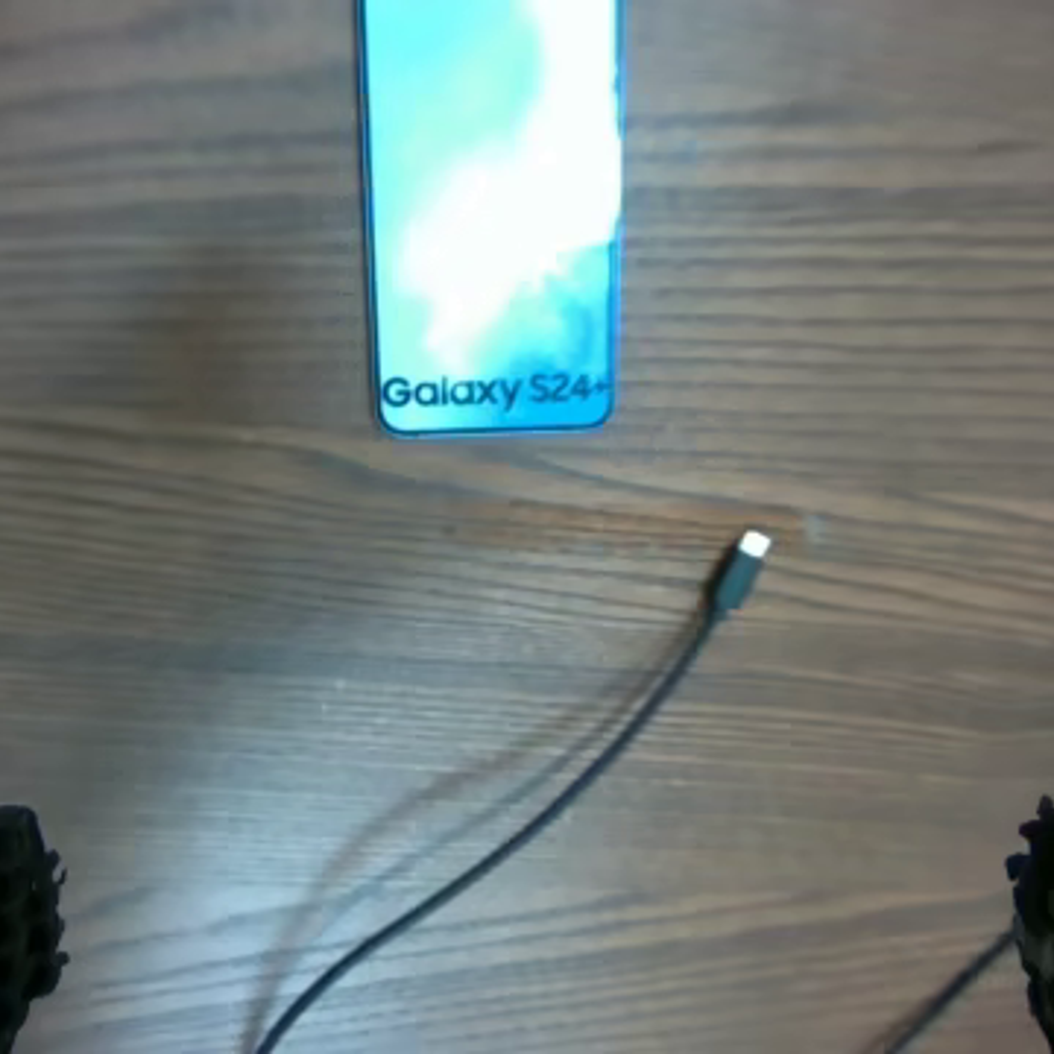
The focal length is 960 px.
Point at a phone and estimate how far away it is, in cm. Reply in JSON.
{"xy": [487, 71], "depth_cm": 26.8}
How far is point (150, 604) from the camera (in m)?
0.31
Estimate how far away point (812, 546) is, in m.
0.33
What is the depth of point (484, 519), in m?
0.31
